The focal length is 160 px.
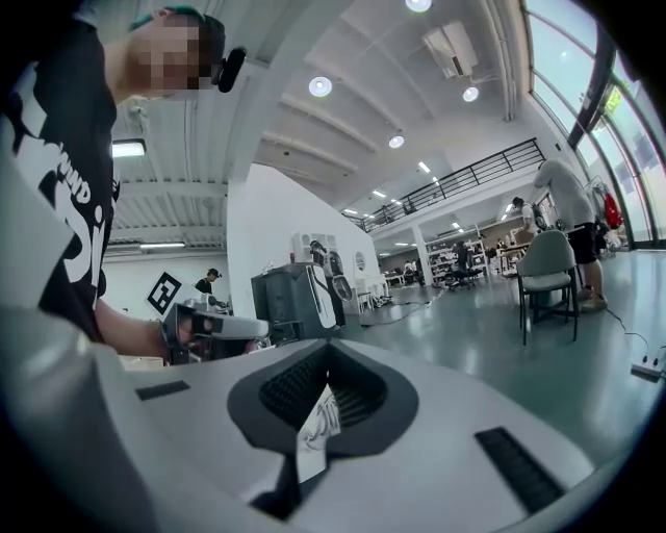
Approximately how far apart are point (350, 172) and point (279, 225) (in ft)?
19.256

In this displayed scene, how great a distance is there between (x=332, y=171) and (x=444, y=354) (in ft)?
25.284

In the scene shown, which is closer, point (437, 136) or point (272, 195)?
point (272, 195)

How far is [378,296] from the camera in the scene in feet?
13.040

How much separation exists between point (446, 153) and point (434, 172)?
1.685 metres

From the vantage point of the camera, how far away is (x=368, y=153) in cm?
610.6

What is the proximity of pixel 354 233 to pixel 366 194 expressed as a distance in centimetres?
400.4

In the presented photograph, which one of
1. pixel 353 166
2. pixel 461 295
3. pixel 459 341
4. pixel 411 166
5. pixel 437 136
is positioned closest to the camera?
pixel 459 341

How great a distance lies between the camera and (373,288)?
3.875m

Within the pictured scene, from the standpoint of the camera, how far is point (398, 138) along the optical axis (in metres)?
4.009

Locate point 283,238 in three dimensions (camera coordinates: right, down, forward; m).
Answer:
(-0.942, -0.453, 2.967)

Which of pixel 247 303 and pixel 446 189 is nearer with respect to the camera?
pixel 247 303

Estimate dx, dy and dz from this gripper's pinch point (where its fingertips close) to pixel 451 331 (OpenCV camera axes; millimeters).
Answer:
(1300, 702, 1289)

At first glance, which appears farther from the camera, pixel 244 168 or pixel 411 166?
pixel 411 166

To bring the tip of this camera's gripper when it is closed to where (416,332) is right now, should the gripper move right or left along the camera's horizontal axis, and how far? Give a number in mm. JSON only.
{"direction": "right", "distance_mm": 1022}

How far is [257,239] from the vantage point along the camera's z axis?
2592 mm

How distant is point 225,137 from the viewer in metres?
1.335

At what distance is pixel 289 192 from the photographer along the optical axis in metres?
3.408

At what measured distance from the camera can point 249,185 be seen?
2.755m

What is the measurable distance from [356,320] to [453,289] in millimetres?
2703

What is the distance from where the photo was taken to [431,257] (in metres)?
5.342

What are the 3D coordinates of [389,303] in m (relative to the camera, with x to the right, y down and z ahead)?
(1.450, 1.039, 3.774)

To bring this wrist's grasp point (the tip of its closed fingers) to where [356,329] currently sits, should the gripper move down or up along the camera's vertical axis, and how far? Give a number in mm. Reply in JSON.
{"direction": "down", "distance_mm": 966}

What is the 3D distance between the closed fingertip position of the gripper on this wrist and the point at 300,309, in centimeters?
157.4

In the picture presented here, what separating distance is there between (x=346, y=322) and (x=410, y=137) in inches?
276.10

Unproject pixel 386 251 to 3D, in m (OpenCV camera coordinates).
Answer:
(2.847, -0.568, 7.987)

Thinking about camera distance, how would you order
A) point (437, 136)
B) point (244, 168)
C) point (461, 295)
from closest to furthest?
1. point (244, 168)
2. point (461, 295)
3. point (437, 136)
